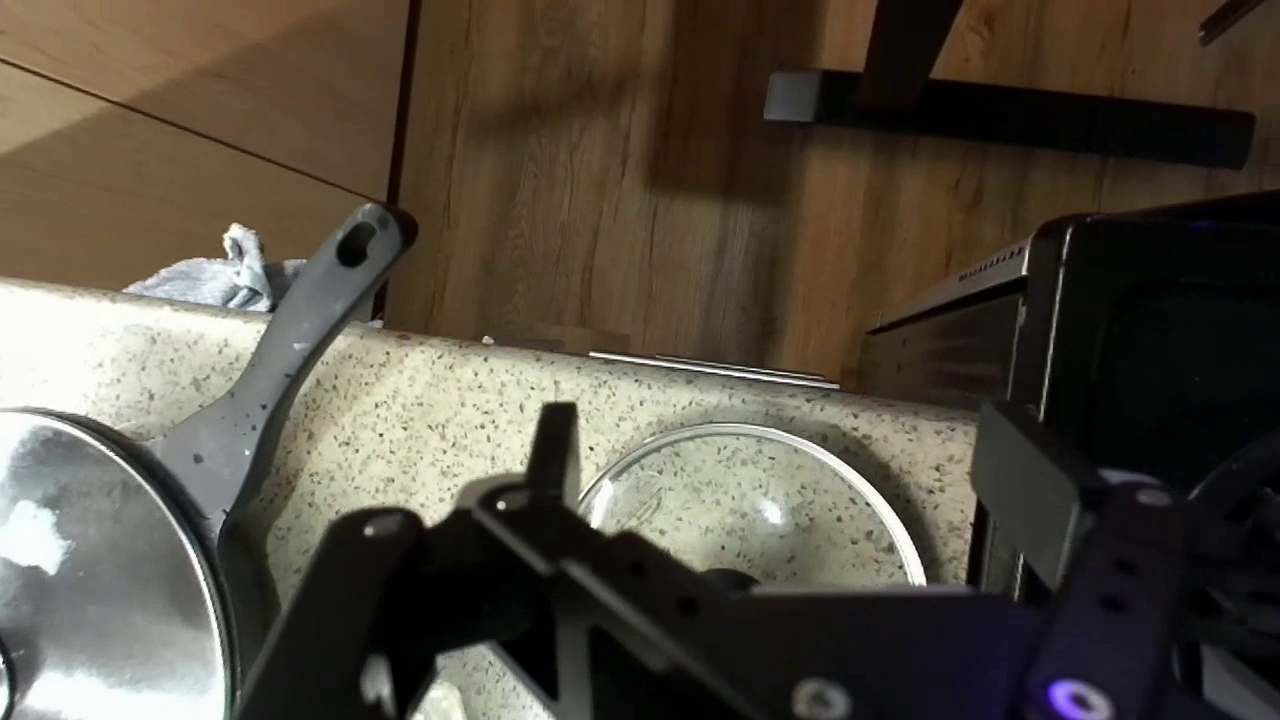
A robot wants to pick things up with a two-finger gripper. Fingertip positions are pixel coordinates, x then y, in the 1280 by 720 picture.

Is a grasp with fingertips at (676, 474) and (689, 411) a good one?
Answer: No

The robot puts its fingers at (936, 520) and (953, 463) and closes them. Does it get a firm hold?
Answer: No

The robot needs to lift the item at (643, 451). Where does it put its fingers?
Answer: [[767, 462], [782, 406]]

